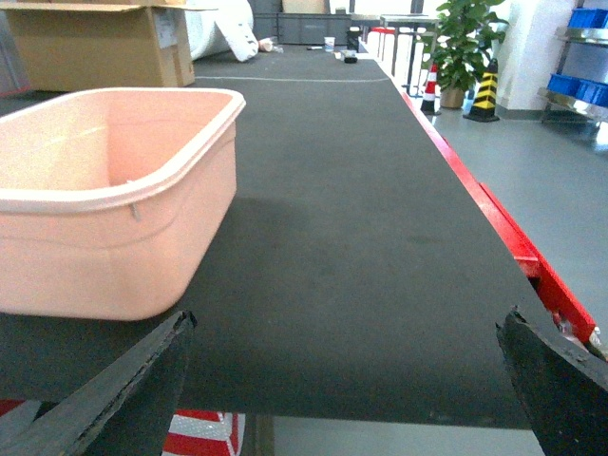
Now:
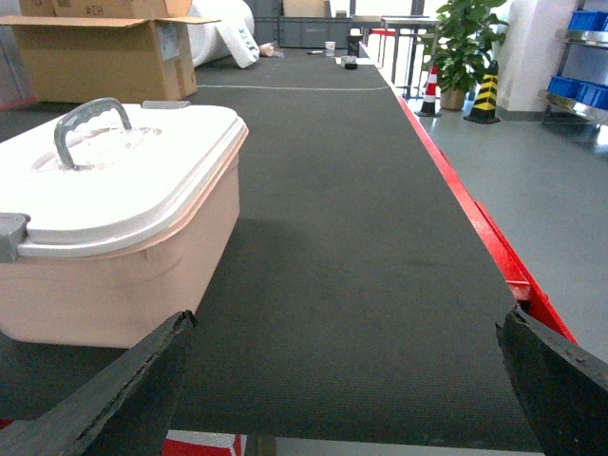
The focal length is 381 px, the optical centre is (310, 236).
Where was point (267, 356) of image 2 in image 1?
[263, 329]
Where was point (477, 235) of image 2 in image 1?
[482, 214]
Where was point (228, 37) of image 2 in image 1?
[227, 31]
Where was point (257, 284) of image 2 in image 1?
[254, 259]
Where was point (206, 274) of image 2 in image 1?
[200, 246]
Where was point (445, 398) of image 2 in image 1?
[452, 372]
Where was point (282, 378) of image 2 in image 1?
[279, 351]
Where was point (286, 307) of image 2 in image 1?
[284, 281]
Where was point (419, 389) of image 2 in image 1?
[424, 362]
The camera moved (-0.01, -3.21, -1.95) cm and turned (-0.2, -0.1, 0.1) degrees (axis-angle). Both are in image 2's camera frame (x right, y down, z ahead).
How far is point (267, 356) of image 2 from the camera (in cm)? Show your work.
Same point in image 1: (263, 329)
Lens distortion: small
Corrected for the turn = (263, 329) rotated by (0.2, 0.1, -0.1) degrees = (264, 328)
Shift in y = 328 − 356 = -28 px
Pixels from centre = 328 − 236 = 92 px
Depth = (focal length × move down − pixels from centre × move ahead) ÷ shift = (381 × (-3.21) − 92 × (-1.95)) ÷ (-28) = (-1223.01 − (-179.4)) ÷ (-28) = -1043.61 ÷ (-28) = 37.3 cm
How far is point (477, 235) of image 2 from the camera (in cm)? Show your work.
Same point in image 1: (482, 214)
Lens distortion: small
Corrected for the turn = (482, 214) rotated by (0.2, 0.1, -0.1) degrees = (483, 212)
Shift in y = 212 − 235 = -23 px
Pixels from centre = 212 − 236 = -24 px
Depth = (focal length × move down − pixels from centre × move ahead) ÷ shift = (381 × (-3.21) − (-24) × (-1.95)) ÷ (-23) = (-1223.01 − 46.8) ÷ (-23) = -1269.81 ÷ (-23) = 55.2 cm
